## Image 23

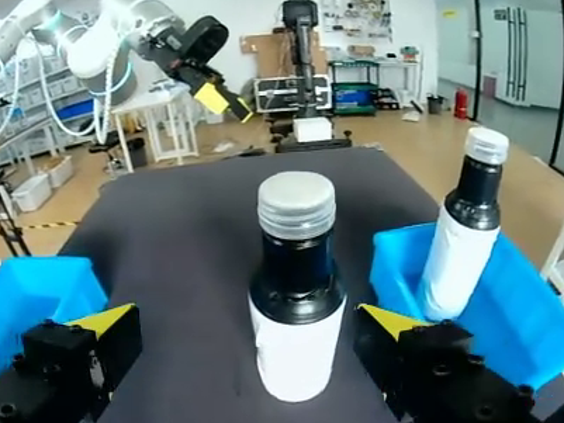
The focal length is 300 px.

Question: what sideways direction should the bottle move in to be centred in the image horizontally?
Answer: left

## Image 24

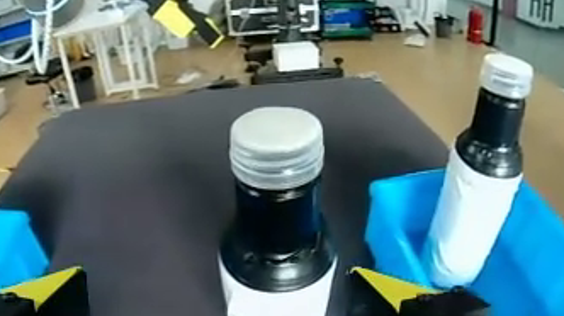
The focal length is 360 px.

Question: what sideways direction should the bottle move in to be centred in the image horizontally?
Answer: left

